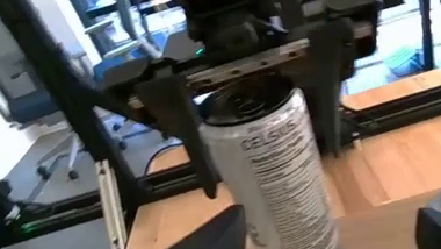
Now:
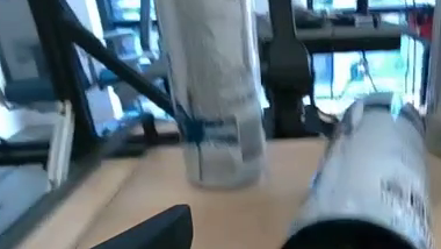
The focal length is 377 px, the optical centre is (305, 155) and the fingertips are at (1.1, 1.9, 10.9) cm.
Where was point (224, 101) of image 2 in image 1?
[314, 248]
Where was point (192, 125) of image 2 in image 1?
out of view
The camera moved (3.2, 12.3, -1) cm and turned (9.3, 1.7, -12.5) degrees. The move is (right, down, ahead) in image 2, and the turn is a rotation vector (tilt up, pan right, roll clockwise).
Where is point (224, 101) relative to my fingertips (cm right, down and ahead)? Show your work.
Match in image 1: (314, 248)
Lens distortion: small
With the camera's turn undone = (314, 248) rotated by (-9.3, -1.7, 12.5) degrees = (275, 314)
Disparity in y = 314 − 101 = 213 px
Pixels from centre = 314 − 155 = 159 px
Depth = (focal length × move down − pixels from centre × move ahead) ÷ disparity = (377 × 12.3 − 159 × (-1)) ÷ 213 = (4637.1 − (-159)) ÷ 213 = 4796.1 ÷ 213 = 22.5 cm
Right of the camera = (x − centre x) × depth ÷ focal length = (224 − 305) × 22.5 ÷ 377 = -4.8 cm
Down from the camera = (y − centre y) × depth ÷ focal length = (101 − 155) × 22.5 ÷ 377 = -3.2 cm
From the fingertips = (right, down, depth) − fingertips = (-4.8, -3.2, 22.5) − (1.1, 1.9, 10.9) = (-5.9, -5.1, 11.6) cm
Between the fingers? no
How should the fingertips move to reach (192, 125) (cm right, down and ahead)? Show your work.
Match in image 1: out of view, so can't triangulate
Estimated depth ≈ 23.0 cm
Right of the camera = (x − centre x) × depth ÷ focal length = (192 − 305) × 23.0 ÷ 377 = -6.9 cm
Down from the camera = (y − centre y) × depth ÷ focal length = (125 − 155) × 23.0 ÷ 377 = -1.8 cm
From the fingertips = (right, down, depth) − fingertips = (-6.9, -1.8, 23.0) − (1.1, 1.9, 10.9) = (-8.0, -3.7, 12.1) cm
Between the fingers? no
